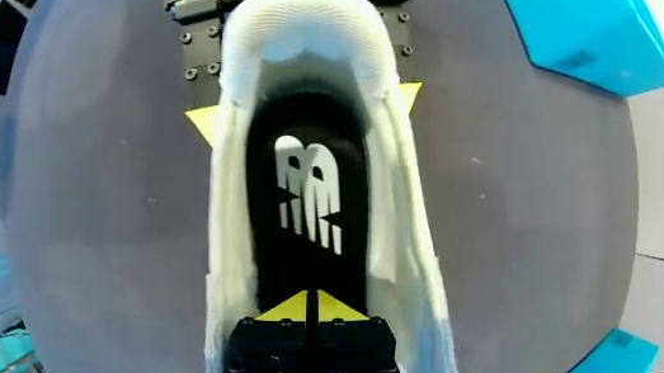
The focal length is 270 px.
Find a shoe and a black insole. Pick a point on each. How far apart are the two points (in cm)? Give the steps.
Shoe: at (316, 206), depth: about 13.0 cm
Black insole: at (305, 157), depth: about 12.8 cm
Offset across the image: about 2.4 cm
Depth offset = 13.0 - 12.8 = 0.2 cm
Total distance = sqrt(offset across the image^2 + depth offset^2) = sqrt(2.4^2 + 0.2^2) = 2.4 cm
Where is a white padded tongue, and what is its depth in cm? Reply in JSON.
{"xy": [288, 22], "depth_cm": 5.4}
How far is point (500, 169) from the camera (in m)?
0.172
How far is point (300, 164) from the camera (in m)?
0.128
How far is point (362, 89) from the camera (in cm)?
7.9
